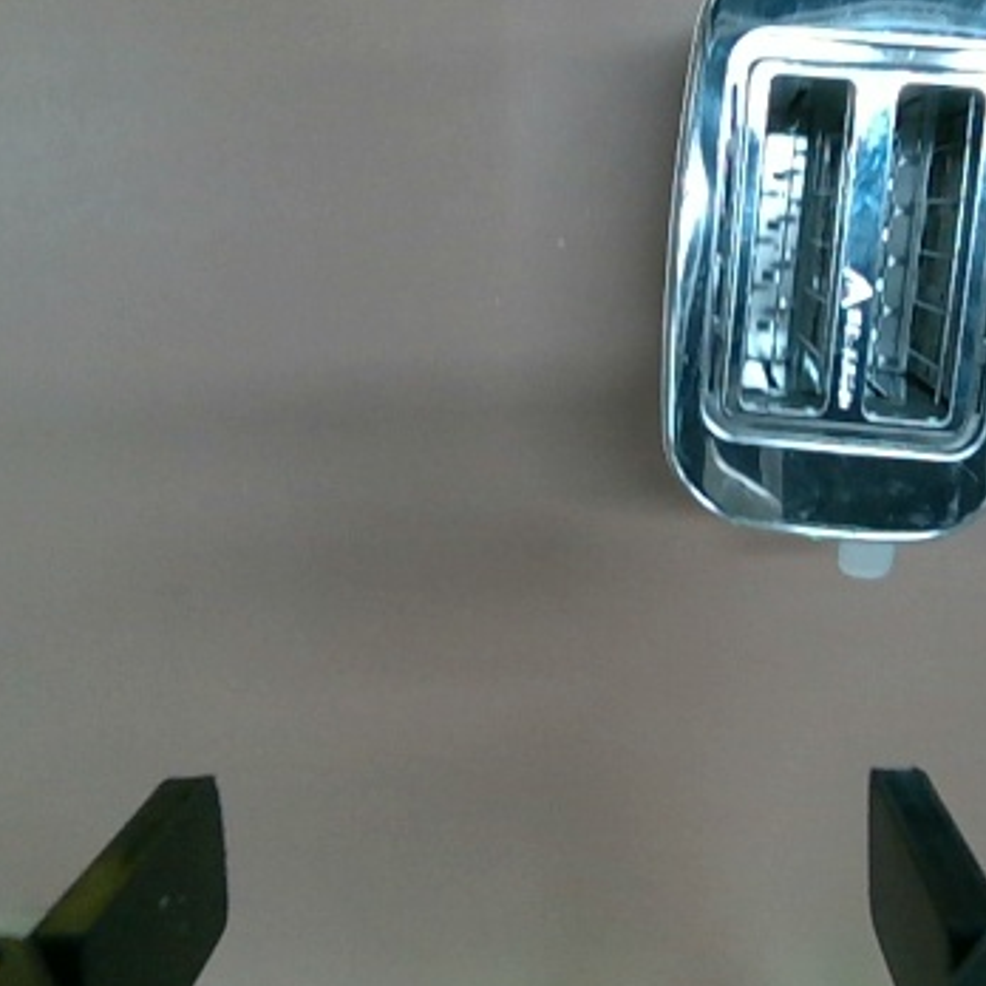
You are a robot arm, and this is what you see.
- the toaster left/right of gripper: right
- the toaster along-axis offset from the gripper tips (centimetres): 30
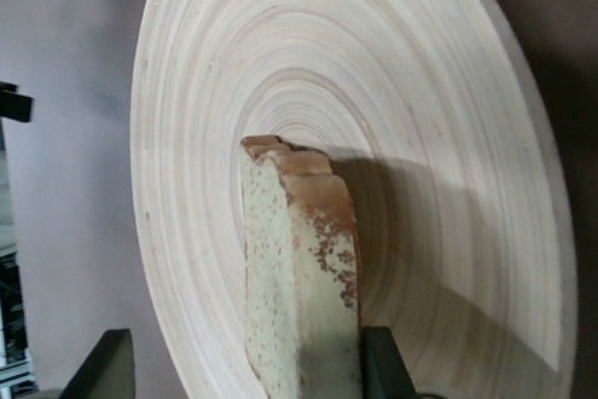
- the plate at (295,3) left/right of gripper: right
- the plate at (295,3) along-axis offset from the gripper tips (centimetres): 9
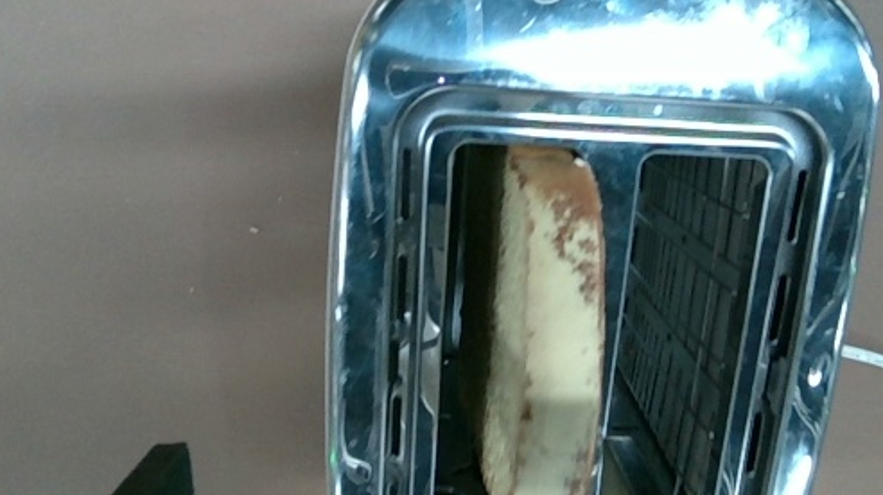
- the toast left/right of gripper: right
